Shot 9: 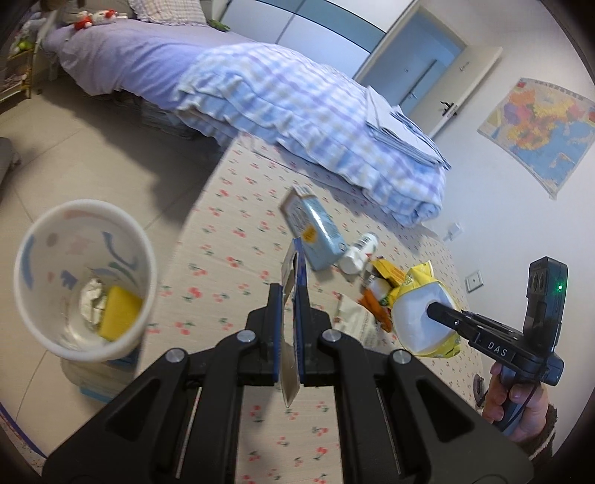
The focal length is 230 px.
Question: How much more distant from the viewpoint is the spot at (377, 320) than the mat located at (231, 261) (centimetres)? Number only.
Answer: 4.4

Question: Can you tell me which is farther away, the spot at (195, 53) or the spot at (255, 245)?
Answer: spot at (195, 53)

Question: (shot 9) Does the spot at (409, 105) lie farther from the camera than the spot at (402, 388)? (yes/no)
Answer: yes

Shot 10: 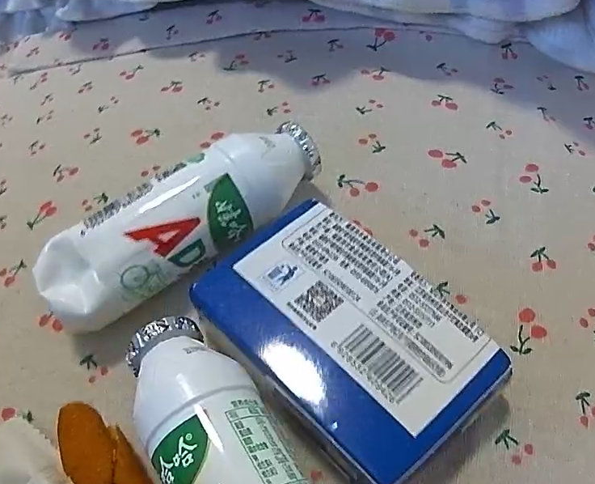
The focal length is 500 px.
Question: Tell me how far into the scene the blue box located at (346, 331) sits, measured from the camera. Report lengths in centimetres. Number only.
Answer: 14.5

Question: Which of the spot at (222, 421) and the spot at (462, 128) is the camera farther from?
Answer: spot at (462, 128)

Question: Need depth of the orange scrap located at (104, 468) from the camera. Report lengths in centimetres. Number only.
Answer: 12.6

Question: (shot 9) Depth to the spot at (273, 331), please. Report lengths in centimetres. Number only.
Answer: 8.0

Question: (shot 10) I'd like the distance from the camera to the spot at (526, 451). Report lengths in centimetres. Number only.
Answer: 13.8

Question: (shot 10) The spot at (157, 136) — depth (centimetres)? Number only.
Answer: 25.3

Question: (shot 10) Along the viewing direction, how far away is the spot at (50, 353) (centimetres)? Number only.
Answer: 17.8

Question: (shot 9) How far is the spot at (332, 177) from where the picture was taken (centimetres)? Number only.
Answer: 48.8

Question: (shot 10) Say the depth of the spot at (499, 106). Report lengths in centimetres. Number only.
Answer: 24.6

